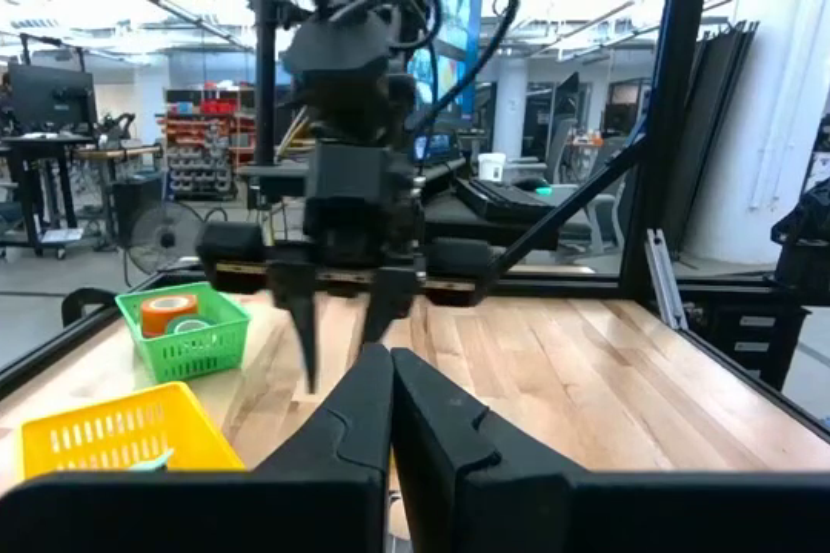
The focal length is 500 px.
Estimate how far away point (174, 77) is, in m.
4.105
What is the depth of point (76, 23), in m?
3.861
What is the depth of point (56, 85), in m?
3.103
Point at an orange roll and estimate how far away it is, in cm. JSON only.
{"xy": [163, 307], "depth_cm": 54.4}
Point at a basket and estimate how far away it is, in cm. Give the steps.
Location: (183, 355)
Opposite edges: (133, 340), (249, 320)
Size in the image = √((249 - 133)² + (340 - 320)²) = 118 px
True size ≈ 10.7 cm
Distance from the camera = focal length · true size / size in the image = 500 · 10.7 / 118 = 45.3 cm
